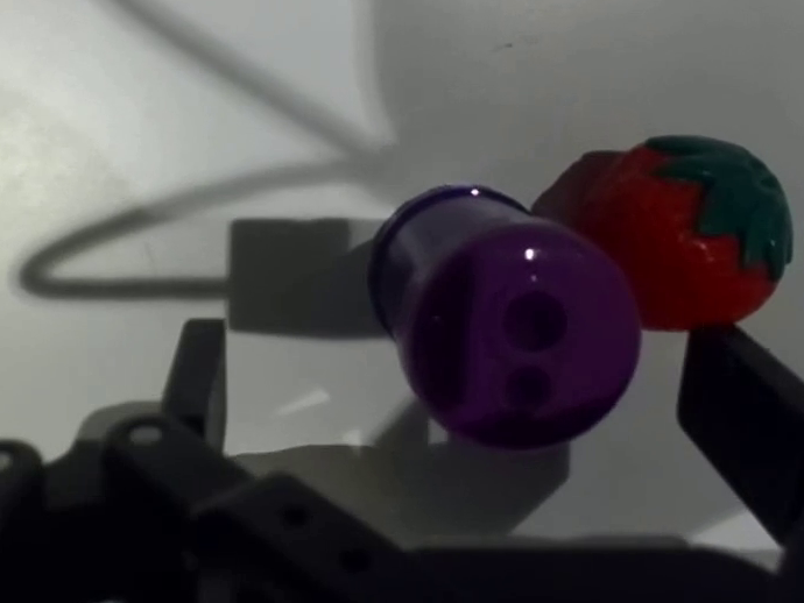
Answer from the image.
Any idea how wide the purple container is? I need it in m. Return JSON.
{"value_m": 0.043}
